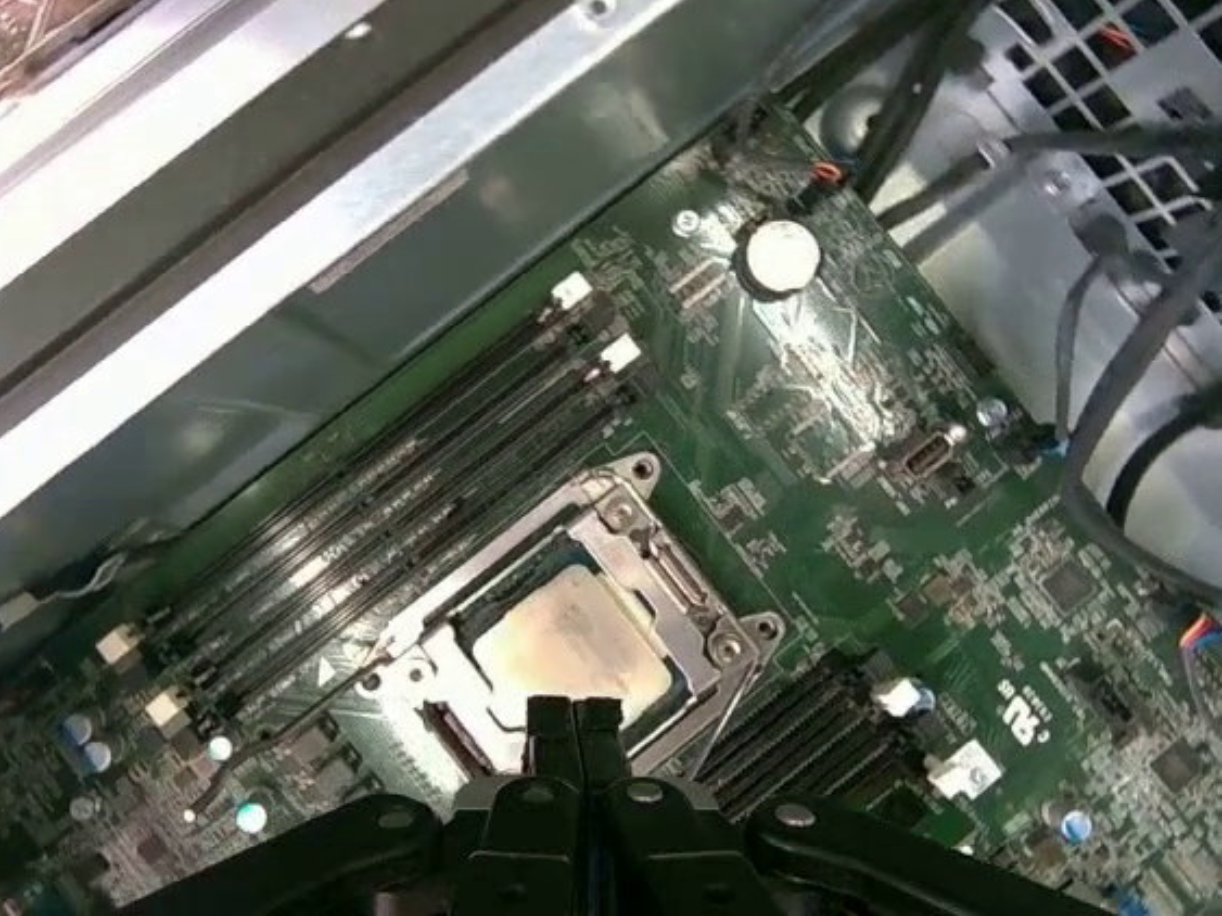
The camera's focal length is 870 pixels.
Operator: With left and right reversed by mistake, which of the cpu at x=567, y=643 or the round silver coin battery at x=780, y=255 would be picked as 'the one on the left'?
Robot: The round silver coin battery.
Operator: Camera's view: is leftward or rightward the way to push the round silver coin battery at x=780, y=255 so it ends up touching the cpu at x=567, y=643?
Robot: Leftward.
